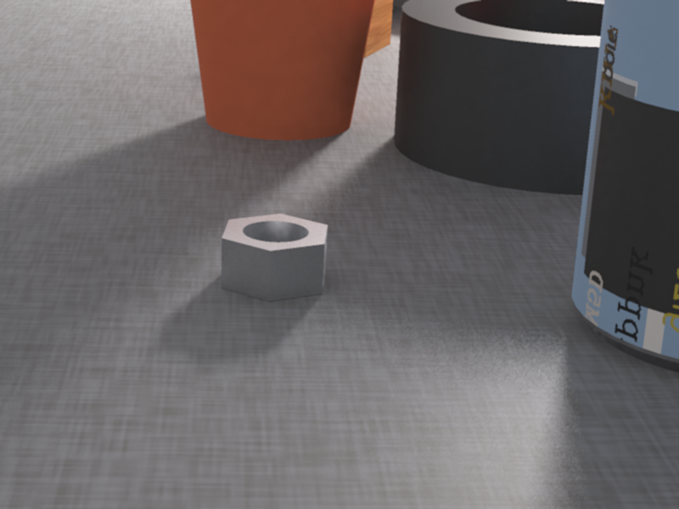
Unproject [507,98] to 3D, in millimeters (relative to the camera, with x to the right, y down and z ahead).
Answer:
(53, -49, 423)

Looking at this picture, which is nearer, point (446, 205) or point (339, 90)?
point (446, 205)

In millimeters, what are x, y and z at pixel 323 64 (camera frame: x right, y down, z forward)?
(-5, -67, 468)

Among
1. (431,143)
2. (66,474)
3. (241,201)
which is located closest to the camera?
(66,474)

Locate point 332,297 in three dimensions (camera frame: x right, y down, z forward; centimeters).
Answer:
(-0.2, 1.1, 33.5)

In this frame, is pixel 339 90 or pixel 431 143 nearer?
pixel 431 143

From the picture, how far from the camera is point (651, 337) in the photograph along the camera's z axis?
298 mm

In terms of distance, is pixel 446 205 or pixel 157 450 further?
pixel 446 205

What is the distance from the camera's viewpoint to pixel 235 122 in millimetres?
478

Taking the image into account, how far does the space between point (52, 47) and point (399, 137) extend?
217mm

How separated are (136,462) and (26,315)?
7.8 centimetres

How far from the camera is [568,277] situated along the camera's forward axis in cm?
35.6

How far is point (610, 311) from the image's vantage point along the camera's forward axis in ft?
1.004

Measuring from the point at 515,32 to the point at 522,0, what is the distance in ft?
0.247

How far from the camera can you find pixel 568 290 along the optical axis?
1.138 feet

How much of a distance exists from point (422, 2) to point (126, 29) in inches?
9.06

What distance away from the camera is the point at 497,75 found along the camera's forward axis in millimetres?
423

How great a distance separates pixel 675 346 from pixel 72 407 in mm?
131

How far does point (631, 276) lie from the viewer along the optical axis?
299 millimetres

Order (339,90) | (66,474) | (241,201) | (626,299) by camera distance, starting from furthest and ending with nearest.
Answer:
(339,90), (241,201), (626,299), (66,474)

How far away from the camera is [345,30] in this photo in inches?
18.41

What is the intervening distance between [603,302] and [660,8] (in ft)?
0.226

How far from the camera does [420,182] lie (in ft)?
1.423
